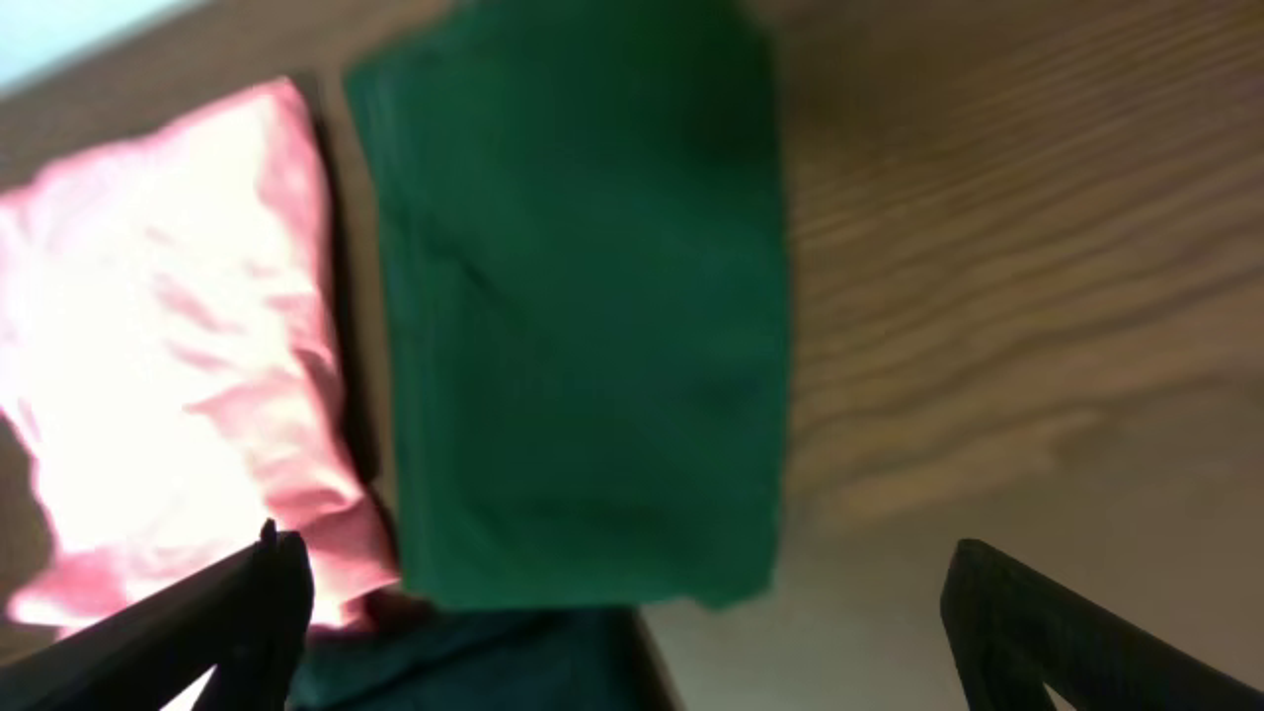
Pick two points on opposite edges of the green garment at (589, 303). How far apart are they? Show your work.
Physical size ≈ 15.6 cm
Endpoints: (389, 320), (787, 288)
Size in pixels = √((787 − 389)² + (320 − 288)²) = 399 px
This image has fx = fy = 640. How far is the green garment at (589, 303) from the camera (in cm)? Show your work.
Depth = focal length × physical size ÷ size in pixels = 640 × 15.6 ÷ 399 = 25.0 cm
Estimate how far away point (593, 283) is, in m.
0.25
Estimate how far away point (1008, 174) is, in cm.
24.9
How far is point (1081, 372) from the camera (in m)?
0.24
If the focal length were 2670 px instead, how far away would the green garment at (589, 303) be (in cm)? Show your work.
Depth = focal length × physical size ÷ size in pixels = 2670 × 15.6 ÷ 399 = 104.4 cm
